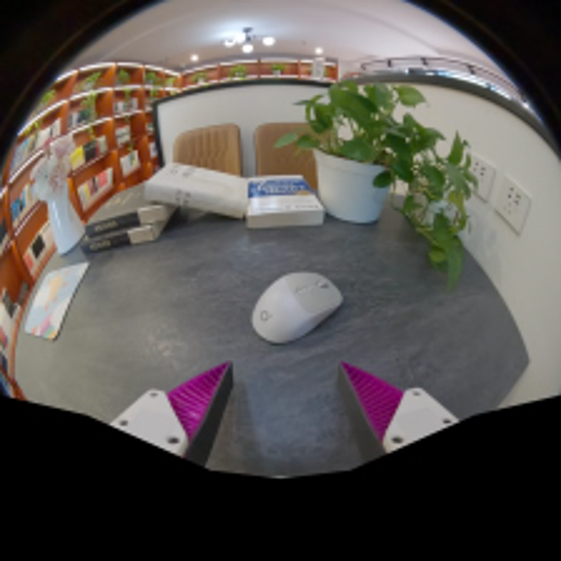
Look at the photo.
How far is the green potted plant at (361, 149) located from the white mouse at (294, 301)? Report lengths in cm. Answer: 22.1 centimeters
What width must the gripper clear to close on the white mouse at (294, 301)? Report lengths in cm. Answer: 6.0 centimeters
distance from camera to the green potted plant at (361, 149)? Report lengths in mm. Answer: 242 millimeters
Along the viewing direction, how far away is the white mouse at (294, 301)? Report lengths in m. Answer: 0.218 meters
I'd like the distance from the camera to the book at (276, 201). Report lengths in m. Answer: 0.402 meters
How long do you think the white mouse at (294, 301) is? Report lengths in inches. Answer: 3.9 inches
